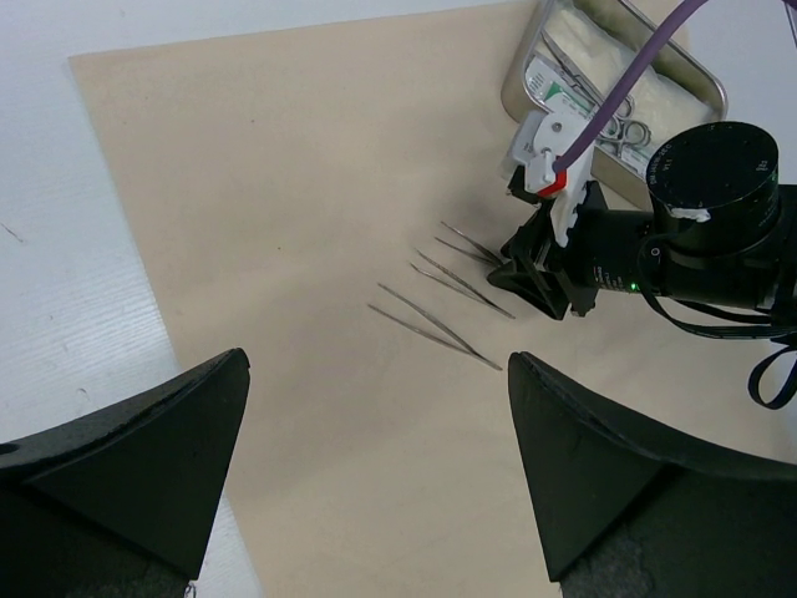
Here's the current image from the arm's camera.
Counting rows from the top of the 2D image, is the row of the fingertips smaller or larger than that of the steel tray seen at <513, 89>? Larger
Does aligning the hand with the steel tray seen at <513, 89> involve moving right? Yep
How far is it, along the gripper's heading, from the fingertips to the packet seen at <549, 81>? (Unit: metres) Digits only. 0.395
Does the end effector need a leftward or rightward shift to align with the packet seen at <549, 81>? right
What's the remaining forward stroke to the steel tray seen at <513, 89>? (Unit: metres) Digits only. 0.357
